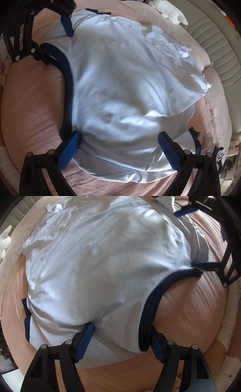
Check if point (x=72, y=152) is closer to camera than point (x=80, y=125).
Yes
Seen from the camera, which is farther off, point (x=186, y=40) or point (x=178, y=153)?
point (x=186, y=40)
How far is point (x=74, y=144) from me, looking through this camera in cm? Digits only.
8.8
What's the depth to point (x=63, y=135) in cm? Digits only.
9.5
